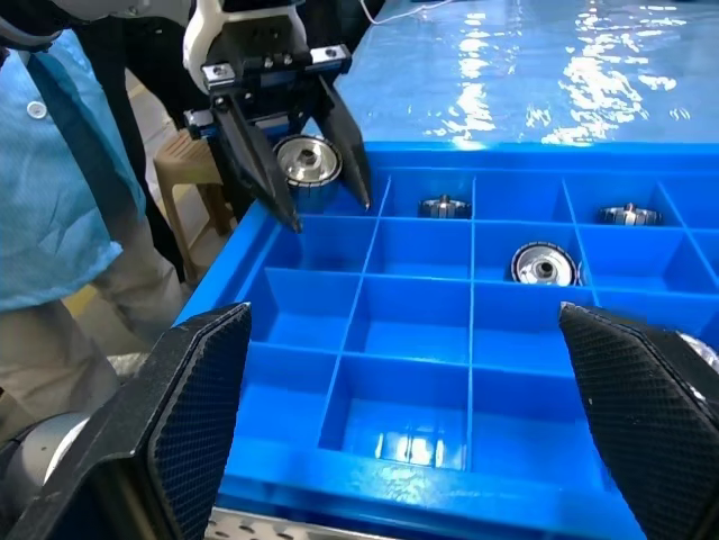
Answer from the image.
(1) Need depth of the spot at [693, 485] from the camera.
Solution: 62 mm
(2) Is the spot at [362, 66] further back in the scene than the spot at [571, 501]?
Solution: yes
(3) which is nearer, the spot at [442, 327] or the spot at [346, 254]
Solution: the spot at [442, 327]
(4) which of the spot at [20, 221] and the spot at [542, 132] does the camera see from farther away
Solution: the spot at [20, 221]
